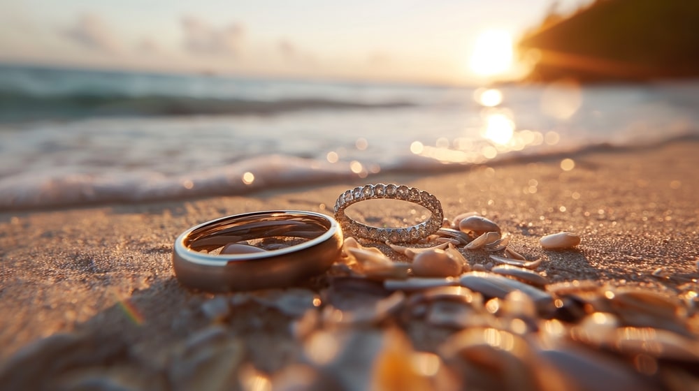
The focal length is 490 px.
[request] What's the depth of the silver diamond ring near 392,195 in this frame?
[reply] roughly 8.2 centimeters
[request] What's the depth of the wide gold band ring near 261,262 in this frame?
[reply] roughly 6.0 centimeters
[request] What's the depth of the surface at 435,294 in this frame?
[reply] roughly 5.8 centimeters
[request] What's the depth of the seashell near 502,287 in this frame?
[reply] roughly 6.1 centimeters
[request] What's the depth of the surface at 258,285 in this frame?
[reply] roughly 6.1 centimeters
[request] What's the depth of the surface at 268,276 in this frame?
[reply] roughly 6.1 centimeters
